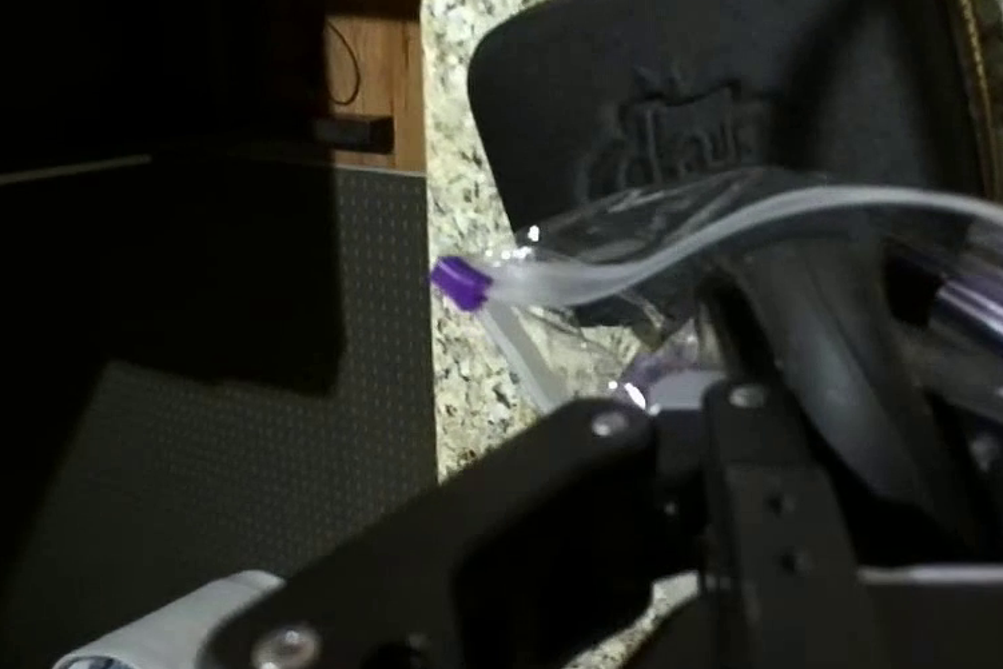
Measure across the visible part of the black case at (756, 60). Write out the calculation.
Real span: about 13.7 cm
Edge pixels: (468, 83), (978, 44)
Span in the image = sqrt((978 - 468)^2 + (83 - 44)^2) = 511 px
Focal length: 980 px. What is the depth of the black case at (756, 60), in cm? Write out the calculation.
Distance = focal length * real span / span in the image = 980 * 13.7 / 511 = 26.3 cm
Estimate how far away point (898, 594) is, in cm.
9.4
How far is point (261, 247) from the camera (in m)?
1.708
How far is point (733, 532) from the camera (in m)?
0.094
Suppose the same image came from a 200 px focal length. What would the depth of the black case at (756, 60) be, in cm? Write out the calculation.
Distance = focal length * real span / span in the image = 200 * 13.7 / 511 = 5.4 cm
